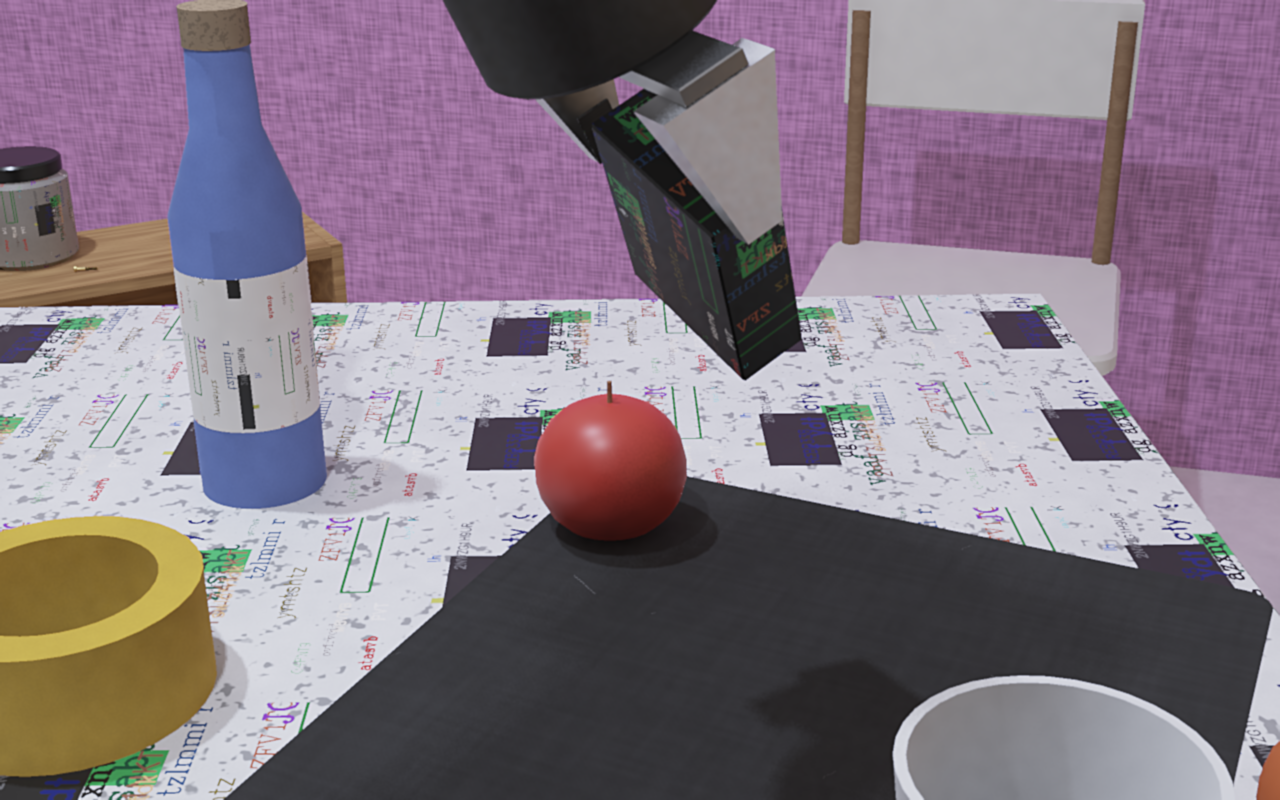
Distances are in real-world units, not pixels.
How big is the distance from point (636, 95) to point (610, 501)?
227 millimetres

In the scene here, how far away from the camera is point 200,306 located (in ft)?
2.374

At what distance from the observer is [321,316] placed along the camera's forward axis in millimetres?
1000

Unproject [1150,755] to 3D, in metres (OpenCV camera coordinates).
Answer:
(0.133, 0.092, 0.416)

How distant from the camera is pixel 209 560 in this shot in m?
0.716

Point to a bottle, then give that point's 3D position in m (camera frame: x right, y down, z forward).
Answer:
(242, 279), at (-0.178, -0.054, 0.716)

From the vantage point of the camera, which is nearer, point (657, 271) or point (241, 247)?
point (657, 271)

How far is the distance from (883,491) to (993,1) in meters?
1.709

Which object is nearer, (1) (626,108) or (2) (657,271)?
(1) (626,108)

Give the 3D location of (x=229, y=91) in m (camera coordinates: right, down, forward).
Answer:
(-0.179, -0.134, 0.698)

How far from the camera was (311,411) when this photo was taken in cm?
76.3

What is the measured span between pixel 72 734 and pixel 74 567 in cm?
9.4

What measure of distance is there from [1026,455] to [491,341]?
1.074 ft

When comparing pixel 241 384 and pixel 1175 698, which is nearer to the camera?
pixel 1175 698

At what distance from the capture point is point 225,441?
0.749m

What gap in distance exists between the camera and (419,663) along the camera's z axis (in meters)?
0.638

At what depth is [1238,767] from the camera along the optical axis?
0.572m

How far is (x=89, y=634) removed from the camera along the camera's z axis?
1.867ft
